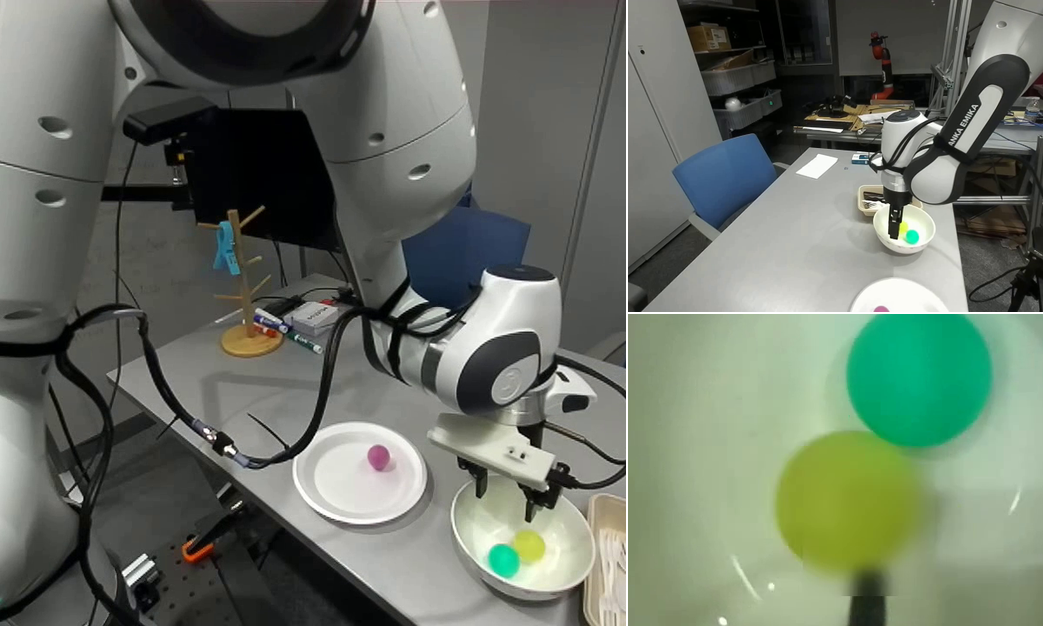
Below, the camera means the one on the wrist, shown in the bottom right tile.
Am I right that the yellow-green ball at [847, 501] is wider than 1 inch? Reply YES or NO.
YES
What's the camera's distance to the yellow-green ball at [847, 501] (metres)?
0.22 metres
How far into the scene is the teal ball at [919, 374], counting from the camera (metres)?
0.21 metres
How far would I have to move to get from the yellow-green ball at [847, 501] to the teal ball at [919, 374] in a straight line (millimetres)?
46 millimetres
